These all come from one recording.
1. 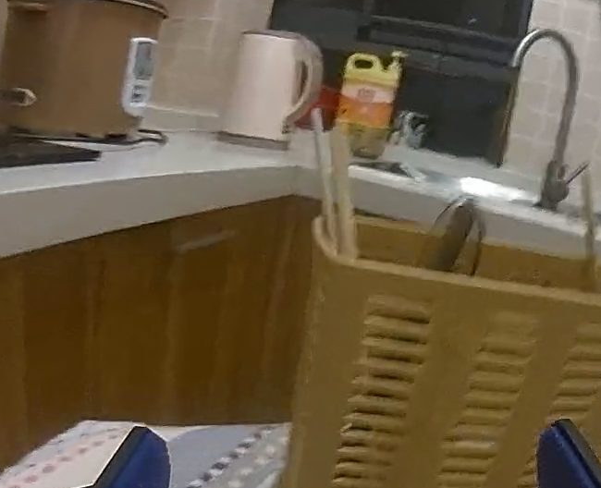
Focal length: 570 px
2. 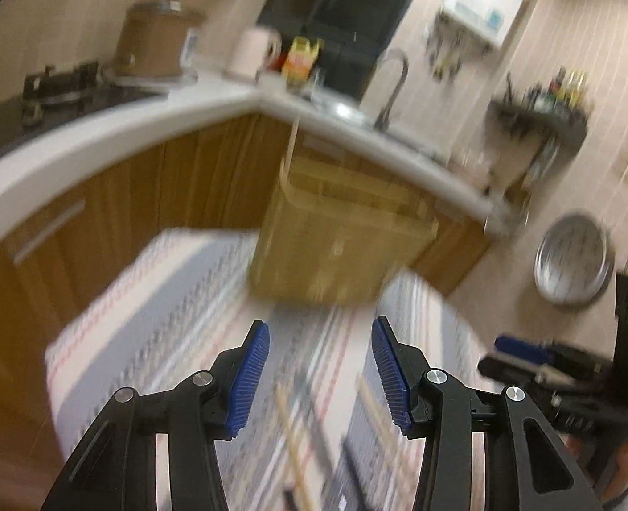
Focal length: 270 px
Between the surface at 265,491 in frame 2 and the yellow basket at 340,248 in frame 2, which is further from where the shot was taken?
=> The yellow basket at 340,248 in frame 2
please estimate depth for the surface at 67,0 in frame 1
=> 73 centimetres
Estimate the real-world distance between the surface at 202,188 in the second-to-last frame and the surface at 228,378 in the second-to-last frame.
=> 38 centimetres
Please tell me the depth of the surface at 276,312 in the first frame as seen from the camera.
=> 100 centimetres
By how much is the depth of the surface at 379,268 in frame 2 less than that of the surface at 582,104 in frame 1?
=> 95 centimetres
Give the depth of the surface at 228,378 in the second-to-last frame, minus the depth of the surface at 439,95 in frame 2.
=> -23 centimetres
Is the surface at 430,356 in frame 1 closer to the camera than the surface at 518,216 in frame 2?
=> Yep
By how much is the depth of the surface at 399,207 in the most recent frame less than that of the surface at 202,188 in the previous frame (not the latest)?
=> 31 centimetres
